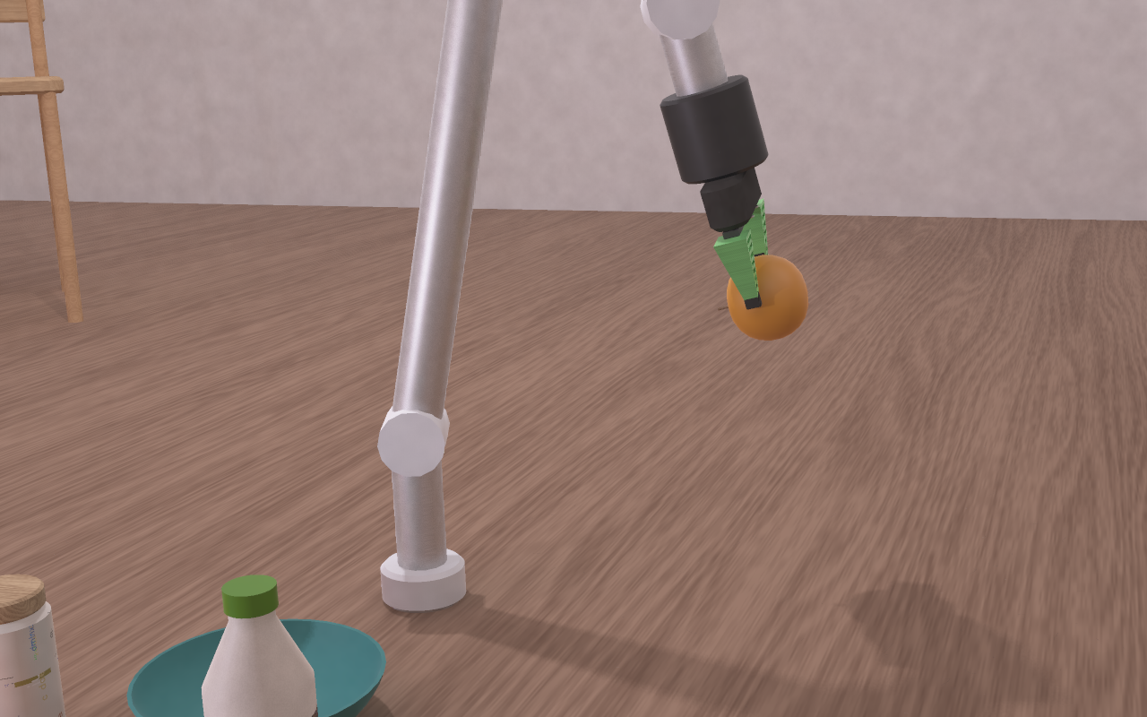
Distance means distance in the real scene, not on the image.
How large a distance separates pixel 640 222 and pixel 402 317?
1362 millimetres

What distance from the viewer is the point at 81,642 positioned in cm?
108.7

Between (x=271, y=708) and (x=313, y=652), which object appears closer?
(x=271, y=708)

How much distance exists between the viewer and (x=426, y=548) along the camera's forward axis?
3.682 feet

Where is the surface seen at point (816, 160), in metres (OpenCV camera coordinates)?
(0.693, -0.563, 3.644)

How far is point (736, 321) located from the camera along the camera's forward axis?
1089 millimetres

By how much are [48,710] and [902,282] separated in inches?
80.02

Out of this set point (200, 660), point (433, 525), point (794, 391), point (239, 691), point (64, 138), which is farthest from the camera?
point (64, 138)

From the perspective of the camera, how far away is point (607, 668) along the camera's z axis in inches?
39.83

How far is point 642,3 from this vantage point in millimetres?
1037

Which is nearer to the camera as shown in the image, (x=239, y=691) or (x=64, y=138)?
(x=239, y=691)

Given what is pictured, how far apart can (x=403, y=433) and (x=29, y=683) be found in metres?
0.349

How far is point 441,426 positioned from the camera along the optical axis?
43.14 inches

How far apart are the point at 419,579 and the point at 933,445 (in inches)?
28.24

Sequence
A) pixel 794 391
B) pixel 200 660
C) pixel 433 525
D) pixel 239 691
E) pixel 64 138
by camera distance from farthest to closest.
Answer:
1. pixel 64 138
2. pixel 794 391
3. pixel 433 525
4. pixel 200 660
5. pixel 239 691

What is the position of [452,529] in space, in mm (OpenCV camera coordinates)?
(-124, 176, 1319)

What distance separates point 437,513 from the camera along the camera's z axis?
44.24 inches

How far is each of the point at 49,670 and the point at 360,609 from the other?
0.300m

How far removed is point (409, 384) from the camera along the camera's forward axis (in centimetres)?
108.9

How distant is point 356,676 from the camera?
966 mm

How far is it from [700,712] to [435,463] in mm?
312

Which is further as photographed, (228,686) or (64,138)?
(64,138)

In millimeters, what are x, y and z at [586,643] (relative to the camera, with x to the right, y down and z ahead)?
(11, 235, 1054)
